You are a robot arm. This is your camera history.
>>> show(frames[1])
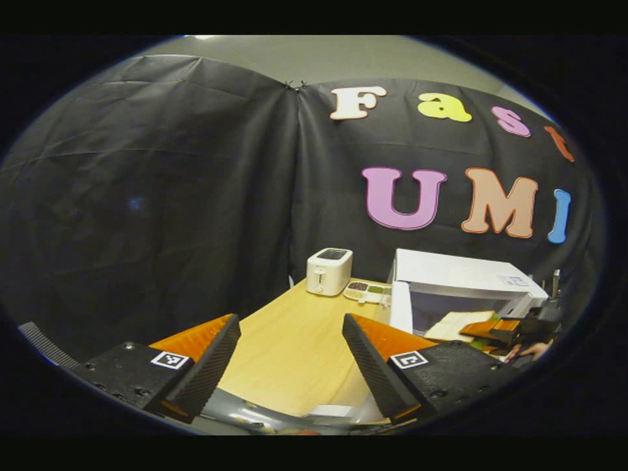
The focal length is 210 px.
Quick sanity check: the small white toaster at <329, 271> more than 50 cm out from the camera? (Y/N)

Y

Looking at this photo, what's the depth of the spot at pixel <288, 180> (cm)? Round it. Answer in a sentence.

From where the picture was taken, the spot at pixel <288, 180> is about 90 cm away.

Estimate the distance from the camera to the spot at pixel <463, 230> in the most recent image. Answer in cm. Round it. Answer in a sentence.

The camera is separated from the spot at pixel <463, 230> in the most recent image by 68 cm.

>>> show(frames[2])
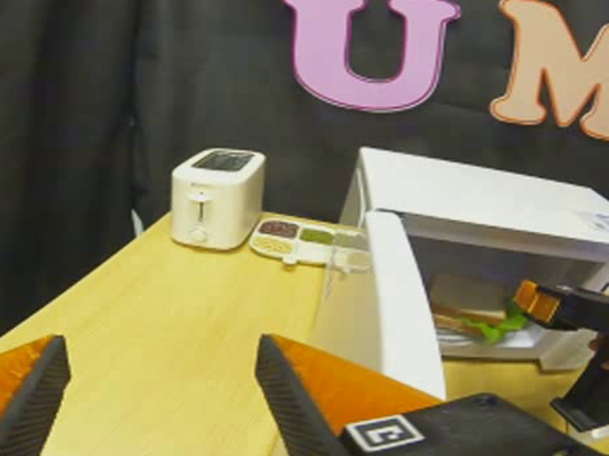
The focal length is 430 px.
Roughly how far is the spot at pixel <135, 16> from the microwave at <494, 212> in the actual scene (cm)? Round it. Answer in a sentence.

Taking depth into account, the spot at pixel <135, 16> and the microwave at <494, 212> are 79 cm apart.

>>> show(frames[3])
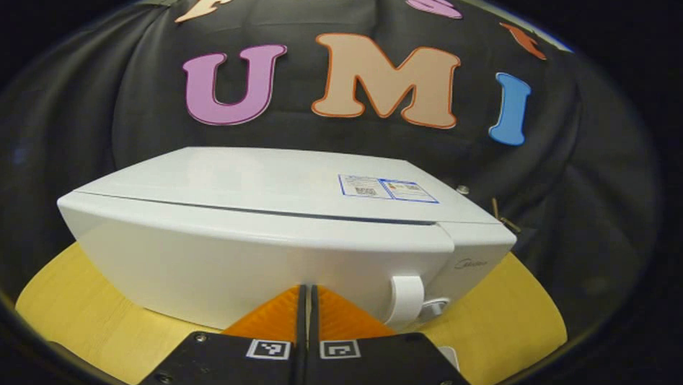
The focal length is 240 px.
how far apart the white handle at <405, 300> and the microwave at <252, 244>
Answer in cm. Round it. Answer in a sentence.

Going straight from the white handle at <405, 300> to the microwave at <252, 244> covers 10 cm.

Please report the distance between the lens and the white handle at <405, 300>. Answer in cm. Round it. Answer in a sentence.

The camera is separated from the white handle at <405, 300> by 13 cm.

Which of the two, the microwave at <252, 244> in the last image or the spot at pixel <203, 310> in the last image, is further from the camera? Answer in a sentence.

Of the microwave at <252, 244> in the last image and the spot at pixel <203, 310> in the last image, the more remote from the camera is the spot at pixel <203, 310> in the last image.

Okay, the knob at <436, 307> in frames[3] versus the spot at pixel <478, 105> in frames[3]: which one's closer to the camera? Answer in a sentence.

Weighing the knob at <436, 307> in frames[3] against the spot at pixel <478, 105> in frames[3] for camera distance, the nearer is the knob at <436, 307> in frames[3].

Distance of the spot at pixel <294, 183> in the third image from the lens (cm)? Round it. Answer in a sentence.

The distance between the lens and the spot at pixel <294, 183> in the third image is 19 cm.

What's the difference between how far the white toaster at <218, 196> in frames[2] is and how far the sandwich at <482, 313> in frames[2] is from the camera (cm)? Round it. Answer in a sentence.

Along the optical axis, the white toaster at <218, 196> in frames[2] lies beyond the sandwich at <482, 313> in frames[2] by 17 cm.

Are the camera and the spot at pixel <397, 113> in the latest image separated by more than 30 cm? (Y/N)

Y

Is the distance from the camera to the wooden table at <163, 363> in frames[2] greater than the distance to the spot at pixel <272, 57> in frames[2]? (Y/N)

N

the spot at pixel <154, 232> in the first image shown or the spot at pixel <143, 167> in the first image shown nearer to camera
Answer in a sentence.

Between the spot at pixel <143, 167> in the first image shown and the spot at pixel <154, 232> in the first image shown, the nearer to the camera turns out to be the spot at pixel <143, 167> in the first image shown.

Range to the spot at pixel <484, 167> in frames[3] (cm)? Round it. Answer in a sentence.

The camera sees the spot at pixel <484, 167> in frames[3] at a depth of 54 cm.

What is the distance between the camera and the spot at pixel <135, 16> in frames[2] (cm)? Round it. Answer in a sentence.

The z-distance from the camera to the spot at pixel <135, 16> in frames[2] is 73 cm.

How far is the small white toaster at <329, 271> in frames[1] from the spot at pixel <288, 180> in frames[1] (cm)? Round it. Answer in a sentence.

The real-world distance between the small white toaster at <329, 271> in frames[1] and the spot at pixel <288, 180> in frames[1] is approximately 49 cm.

